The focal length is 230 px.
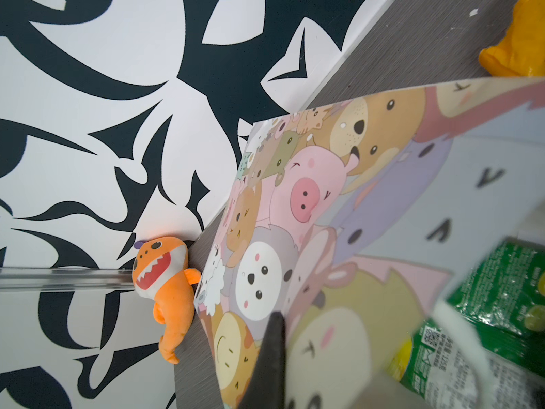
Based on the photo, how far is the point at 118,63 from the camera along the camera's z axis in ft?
0.959

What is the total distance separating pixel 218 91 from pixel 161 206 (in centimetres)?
25.6

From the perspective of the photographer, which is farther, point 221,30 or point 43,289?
point 43,289

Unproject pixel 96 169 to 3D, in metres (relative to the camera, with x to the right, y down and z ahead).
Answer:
(-0.285, -0.054, 0.385)

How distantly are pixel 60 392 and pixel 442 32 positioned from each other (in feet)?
2.556

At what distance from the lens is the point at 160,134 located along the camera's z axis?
0.376m

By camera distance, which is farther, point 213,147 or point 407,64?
point 213,147

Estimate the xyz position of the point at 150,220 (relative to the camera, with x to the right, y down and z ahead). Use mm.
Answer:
(-258, 29, 502)

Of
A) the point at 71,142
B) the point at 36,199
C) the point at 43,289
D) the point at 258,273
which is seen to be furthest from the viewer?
the point at 43,289

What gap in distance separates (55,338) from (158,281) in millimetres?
221

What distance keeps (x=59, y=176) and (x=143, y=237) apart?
7.75 inches

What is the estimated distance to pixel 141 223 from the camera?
50.1cm

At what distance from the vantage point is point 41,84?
0.935ft

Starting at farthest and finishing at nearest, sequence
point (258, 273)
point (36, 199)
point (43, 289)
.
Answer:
point (43, 289) > point (36, 199) > point (258, 273)

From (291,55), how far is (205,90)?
14.2 cm

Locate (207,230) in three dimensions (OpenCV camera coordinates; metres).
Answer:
(-0.141, 0.053, 0.518)

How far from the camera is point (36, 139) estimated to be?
327mm

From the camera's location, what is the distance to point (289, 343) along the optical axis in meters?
0.077

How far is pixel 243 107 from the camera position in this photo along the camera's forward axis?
383mm

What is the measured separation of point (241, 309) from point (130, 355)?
53.0cm

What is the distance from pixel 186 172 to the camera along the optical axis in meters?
0.442

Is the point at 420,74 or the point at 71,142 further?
the point at 71,142

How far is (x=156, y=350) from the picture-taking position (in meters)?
0.566
